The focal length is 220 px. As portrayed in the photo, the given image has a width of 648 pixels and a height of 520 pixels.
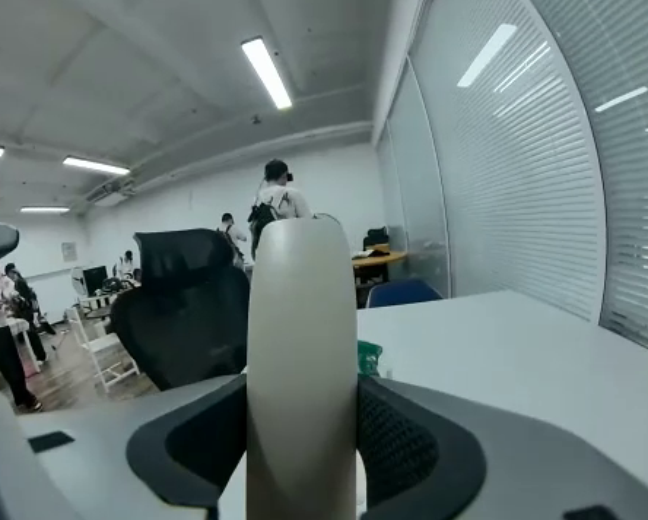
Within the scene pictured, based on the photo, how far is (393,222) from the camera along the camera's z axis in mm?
3171

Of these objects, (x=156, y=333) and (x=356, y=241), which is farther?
(x=356, y=241)

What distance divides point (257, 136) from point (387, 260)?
3.12 metres

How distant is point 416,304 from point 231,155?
382.2cm

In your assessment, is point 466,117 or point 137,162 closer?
point 466,117

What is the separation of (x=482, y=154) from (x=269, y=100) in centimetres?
387.4

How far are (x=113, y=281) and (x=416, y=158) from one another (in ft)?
15.03

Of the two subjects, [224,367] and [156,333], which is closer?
[156,333]

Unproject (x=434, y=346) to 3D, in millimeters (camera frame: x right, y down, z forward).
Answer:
(287, 220, 518)

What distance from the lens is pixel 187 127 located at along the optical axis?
354.7 centimetres

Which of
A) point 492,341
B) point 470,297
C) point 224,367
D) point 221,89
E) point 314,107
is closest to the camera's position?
point 492,341

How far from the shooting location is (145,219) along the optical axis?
419.8 centimetres

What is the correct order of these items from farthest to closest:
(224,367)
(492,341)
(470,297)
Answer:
(470,297), (224,367), (492,341)

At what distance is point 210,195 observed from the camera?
4018mm

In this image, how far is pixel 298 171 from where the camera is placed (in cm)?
384.6

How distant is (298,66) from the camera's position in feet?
8.48

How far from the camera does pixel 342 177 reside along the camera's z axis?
12.412 ft

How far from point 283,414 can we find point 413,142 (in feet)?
7.13

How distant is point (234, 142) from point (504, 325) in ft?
14.50

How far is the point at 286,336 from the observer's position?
0.09 m

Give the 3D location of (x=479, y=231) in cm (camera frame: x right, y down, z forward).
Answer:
(83.0, -15.8, 106.0)

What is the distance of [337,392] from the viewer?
84mm

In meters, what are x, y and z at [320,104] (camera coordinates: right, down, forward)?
(-0.026, -2.665, 3.379)
